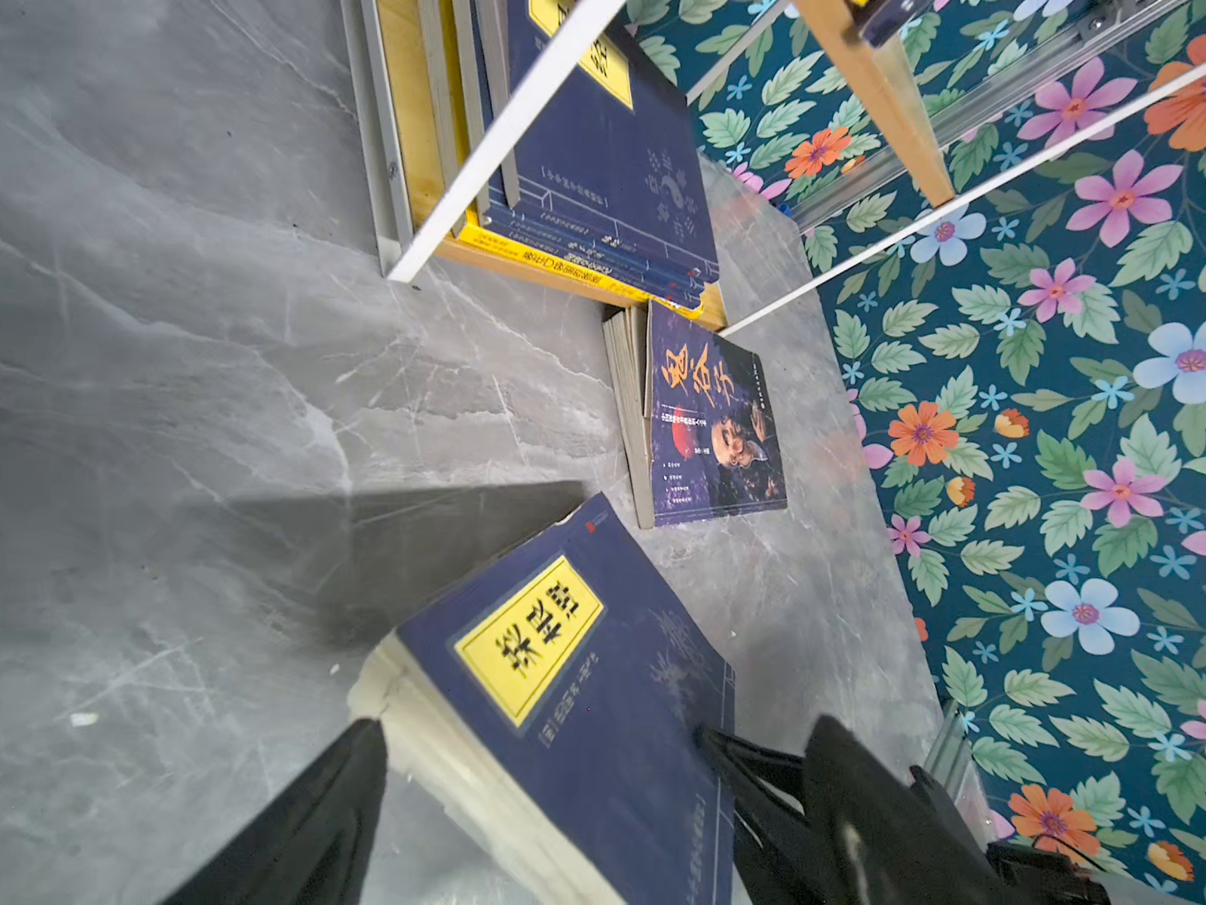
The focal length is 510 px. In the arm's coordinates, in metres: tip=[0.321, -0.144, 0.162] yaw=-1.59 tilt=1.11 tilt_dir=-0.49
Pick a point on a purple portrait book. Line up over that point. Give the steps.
Purple portrait book: at (713, 431)
Where the gripper would land: (459, 745)
Offset right in the picture ≈ 0.246 m
Offset up in the picture ≈ 0.208 m
Picture right, in the arm's axes = (cos(yaw), sin(yaw)) = (cos(-1.59), sin(-1.59)) = (-0.019, -1.000)
Picture up, in the arm's axes = (-sin(yaw), cos(yaw)) = (1.000, -0.019)
Move = offset right · picture right + offset up · picture up = 0.246 · (-0.019, -1.000) + 0.208 · (1.000, -0.019) = (0.203, -0.250) m
Target = tip + move = (0.321, -0.144) + (0.203, -0.250) = (0.524, -0.394) m
Length of the move = √(0.203² + (-0.250)²) = 0.322 m
Lined up before moving (within 0.02 m)? 0.322 ≥ 0.02, so no
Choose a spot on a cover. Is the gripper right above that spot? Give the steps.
Cover: at (611, 706)
Where the gripper would land: (459, 745)
Offset right in the picture ≈ 0.072 m
Offset up in the picture ≈ 0.010 m
Picture right, in the arm's axes = (cos(yaw), sin(yaw)) = (cos(-1.59), sin(-1.59)) = (-0.019, -1.000)
Picture up, in the arm's axes = (-sin(yaw), cos(yaw)) = (1.000, -0.019)
Move = offset right · picture right + offset up · picture up = 0.072 · (-0.019, -1.000) + 0.010 · (1.000, -0.019) = (0.009, -0.072) m
Target = tip + move = (0.321, -0.144) + (0.009, -0.072) = (0.330, -0.216) m
Length of the move = √(0.009² + (-0.072)²) = 0.073 m
Lined up (within 0.02 m)? 0.073 ≥ 0.02, so no
